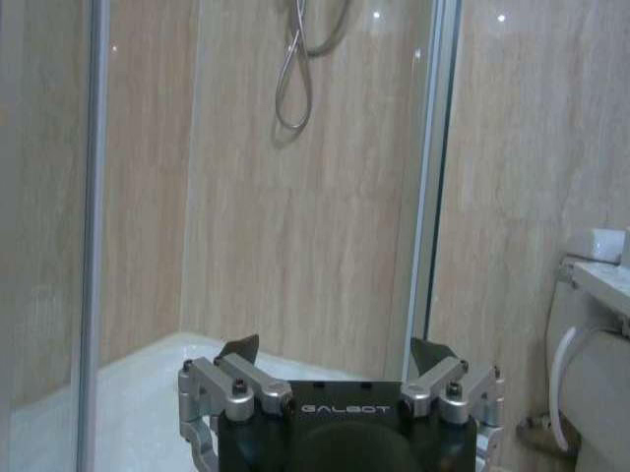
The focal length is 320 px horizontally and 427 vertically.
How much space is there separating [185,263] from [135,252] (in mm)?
199

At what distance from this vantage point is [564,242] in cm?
89.7

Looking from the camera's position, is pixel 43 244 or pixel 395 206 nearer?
pixel 43 244

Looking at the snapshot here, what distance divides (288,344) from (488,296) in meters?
0.617

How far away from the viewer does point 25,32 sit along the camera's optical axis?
331 millimetres

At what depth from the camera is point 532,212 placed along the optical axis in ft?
2.999

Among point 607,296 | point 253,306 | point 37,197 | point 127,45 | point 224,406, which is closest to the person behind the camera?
point 224,406

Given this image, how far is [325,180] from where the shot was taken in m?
1.021

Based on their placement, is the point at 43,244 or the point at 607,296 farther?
the point at 43,244

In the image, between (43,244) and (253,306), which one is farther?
(253,306)

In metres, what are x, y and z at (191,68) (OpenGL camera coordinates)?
(-0.445, 0.450, -1.101)

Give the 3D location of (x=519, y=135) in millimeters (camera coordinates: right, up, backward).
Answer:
(582, 232, -924)

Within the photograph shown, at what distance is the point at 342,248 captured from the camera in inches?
39.58

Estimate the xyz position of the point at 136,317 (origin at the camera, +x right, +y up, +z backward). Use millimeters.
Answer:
(-541, -168, -935)

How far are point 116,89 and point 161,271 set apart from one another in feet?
1.374

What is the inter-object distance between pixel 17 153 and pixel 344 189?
0.785 m

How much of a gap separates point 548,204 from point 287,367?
84.4cm

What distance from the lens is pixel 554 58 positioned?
2.981 ft

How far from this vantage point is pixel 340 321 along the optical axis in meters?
1.001

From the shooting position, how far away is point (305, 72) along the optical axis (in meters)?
1.041

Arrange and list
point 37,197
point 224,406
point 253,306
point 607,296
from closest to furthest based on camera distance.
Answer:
point 224,406 → point 607,296 → point 37,197 → point 253,306

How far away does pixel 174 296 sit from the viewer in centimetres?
107.8

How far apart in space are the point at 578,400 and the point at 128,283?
1.176m
